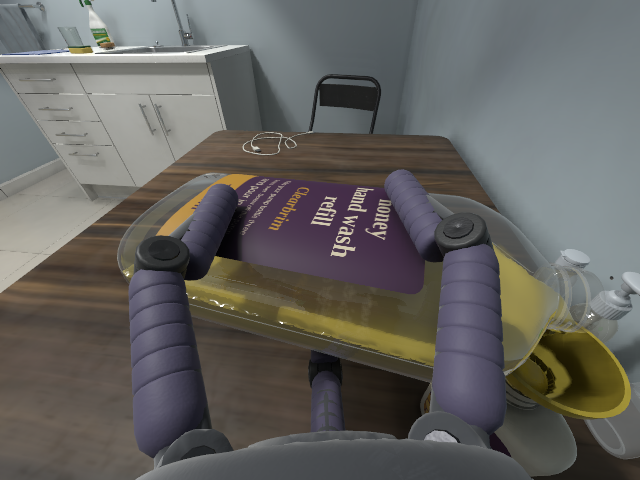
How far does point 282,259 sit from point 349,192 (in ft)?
0.173

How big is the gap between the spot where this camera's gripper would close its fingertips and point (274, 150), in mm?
653

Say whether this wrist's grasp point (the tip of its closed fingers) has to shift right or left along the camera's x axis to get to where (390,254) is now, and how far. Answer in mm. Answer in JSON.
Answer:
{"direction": "right", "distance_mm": 28}

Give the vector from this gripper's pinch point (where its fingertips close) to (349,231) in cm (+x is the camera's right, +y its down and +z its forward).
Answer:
(1.4, -0.2, -2.6)

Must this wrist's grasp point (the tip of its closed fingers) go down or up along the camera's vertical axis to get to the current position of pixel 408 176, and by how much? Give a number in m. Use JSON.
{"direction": "up", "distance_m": 0.025}

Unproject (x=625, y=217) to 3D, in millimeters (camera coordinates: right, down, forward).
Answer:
(323, -24, 272)

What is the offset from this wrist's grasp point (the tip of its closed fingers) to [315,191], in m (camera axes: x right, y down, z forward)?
(0.000, -0.023, 0.001)

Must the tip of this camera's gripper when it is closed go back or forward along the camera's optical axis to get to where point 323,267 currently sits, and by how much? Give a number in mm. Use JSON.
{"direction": "back", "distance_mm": 37}

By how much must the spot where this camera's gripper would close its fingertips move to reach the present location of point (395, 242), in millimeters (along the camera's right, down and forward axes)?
(31, 3, -33)

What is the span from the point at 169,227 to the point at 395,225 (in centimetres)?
9.9

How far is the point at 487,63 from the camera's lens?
0.594 m

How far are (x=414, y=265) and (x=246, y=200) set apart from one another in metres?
0.084

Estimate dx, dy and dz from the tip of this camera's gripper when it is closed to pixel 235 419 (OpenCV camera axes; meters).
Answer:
(-0.075, 0.165, 0.104)

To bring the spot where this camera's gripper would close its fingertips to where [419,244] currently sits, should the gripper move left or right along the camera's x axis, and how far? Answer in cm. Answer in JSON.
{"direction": "right", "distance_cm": 3.5}

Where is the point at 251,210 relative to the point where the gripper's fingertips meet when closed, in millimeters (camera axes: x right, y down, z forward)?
(-29, -12, -10)

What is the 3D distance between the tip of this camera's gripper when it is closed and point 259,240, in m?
0.034

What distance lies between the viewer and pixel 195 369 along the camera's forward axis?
60mm

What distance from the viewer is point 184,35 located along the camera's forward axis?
1617mm

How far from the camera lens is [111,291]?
0.349 metres

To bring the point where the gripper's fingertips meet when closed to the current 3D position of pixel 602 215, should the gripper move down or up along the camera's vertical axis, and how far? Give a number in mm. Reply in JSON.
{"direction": "up", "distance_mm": 27}
